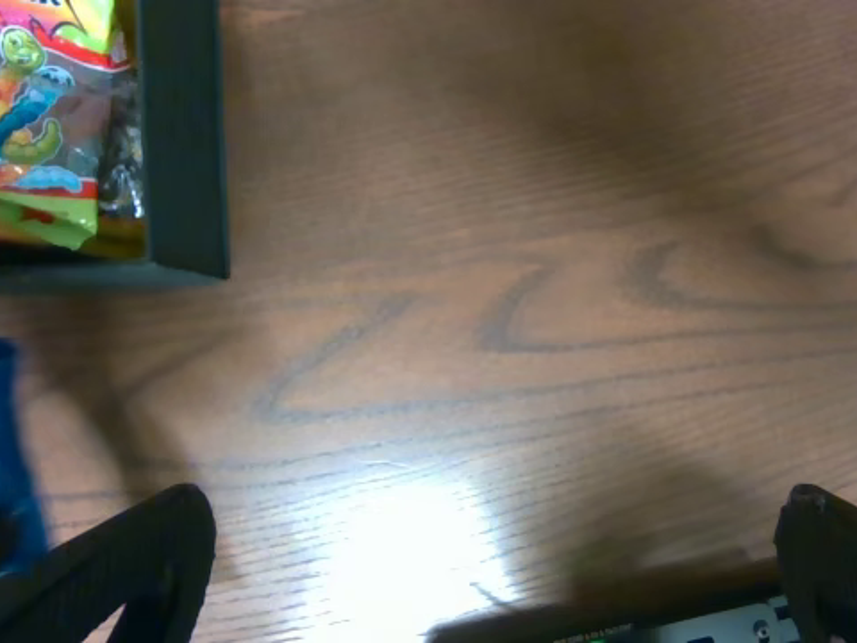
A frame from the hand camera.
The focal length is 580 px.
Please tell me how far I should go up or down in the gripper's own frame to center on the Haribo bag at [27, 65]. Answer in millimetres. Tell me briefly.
Go 68 millimetres up.
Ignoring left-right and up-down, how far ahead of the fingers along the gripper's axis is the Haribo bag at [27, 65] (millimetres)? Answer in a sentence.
The remaining forward travel before the fingers are even with the Haribo bag at [27, 65] is 204 millimetres.
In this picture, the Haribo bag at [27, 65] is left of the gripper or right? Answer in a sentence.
In the photo, the Haribo bag at [27, 65] is found to the left of the gripper.
